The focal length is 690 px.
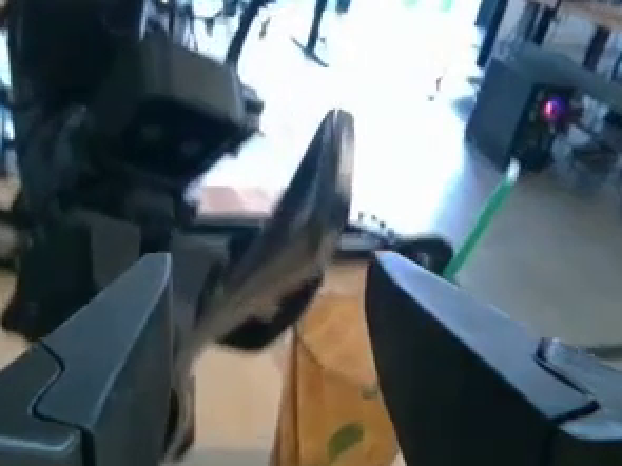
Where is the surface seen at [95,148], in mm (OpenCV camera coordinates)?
(-84, -33, 259)

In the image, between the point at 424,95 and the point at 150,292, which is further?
the point at 424,95

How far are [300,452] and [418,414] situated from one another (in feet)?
1.14

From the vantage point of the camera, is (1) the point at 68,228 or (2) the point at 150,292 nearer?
(2) the point at 150,292

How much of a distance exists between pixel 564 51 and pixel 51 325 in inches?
166.10

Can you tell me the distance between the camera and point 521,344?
0.08 meters

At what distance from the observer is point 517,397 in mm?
71

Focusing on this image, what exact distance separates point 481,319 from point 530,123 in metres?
3.70

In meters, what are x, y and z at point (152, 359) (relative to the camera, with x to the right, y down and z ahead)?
(-0.019, 0.015, 0.083)

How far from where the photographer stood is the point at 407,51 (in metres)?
4.90

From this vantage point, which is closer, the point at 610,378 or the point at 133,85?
the point at 610,378

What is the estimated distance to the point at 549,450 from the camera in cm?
6.6

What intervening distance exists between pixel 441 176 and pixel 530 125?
0.57m

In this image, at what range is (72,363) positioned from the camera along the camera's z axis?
6.8cm

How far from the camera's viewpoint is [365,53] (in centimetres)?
491.9

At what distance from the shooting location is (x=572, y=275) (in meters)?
2.85

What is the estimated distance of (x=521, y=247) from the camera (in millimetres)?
2959

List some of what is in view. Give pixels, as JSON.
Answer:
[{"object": "silver utensil", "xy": [302, 209]}]
